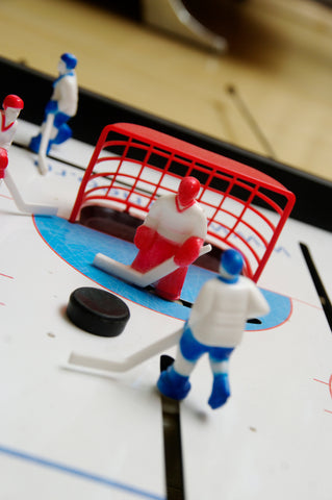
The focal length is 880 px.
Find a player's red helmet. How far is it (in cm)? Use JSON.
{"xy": [188, 191], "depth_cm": 36.2}
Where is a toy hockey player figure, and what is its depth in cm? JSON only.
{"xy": [213, 329], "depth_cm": 30.5}
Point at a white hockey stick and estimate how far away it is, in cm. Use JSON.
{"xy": [136, 274], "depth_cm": 38.4}
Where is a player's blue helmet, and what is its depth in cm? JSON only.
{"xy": [231, 265], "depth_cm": 30.1}
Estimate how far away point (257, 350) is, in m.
0.381
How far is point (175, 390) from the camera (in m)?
0.321
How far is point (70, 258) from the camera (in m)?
0.389
